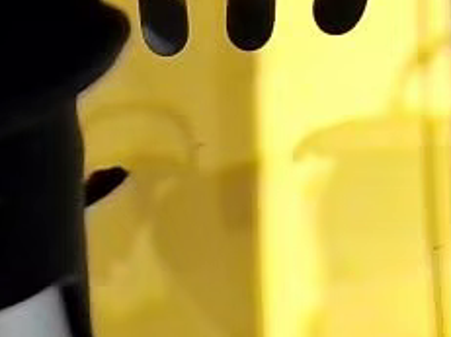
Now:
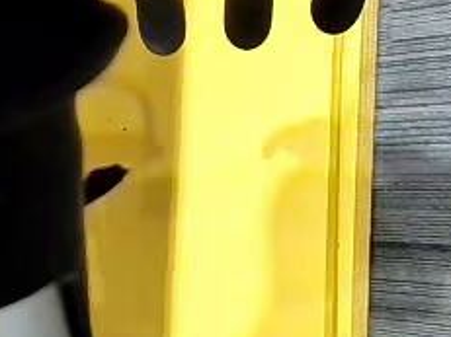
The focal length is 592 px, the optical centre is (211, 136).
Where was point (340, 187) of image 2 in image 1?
[436, 187]
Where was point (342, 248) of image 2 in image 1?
[443, 250]
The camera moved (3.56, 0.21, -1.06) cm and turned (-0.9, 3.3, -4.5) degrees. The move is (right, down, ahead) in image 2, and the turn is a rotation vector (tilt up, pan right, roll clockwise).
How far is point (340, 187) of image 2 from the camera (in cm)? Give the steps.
In image 1: (436, 187)
Lens distortion: small
Without the rotation = (436, 187) rotated by (0.9, -3.3, 4.5) degrees = (393, 193)
Disparity in x = 393 - 340 = 53 px
Pixels from centre = 393 - 211 = 182 px
Depth = (focal length · move right - pixels from centre · move ahead) / disparity = (592 · 3.56 - 182 · (-1.06)) / 53 = (2107.52 - (-192.92)) / 53 = 2300.44 / 53 = 43.4 cm
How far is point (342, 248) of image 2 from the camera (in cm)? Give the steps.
In image 1: (443, 250)
Lens distortion: small
Without the rotation = (443, 250) rotated by (0.9, -3.3, 4.5) degrees = (395, 254)
Disparity in x = 395 - 342 = 53 px
Pixels from centre = 395 - 211 = 184 px
Depth = (focal length · move right - pixels from centre · move ahead) / disparity = (592 · 3.56 - 184 · (-1.06)) / 53 = (2107.52 - (-195.04)) / 53 = 2302.56 / 53 = 43.4 cm
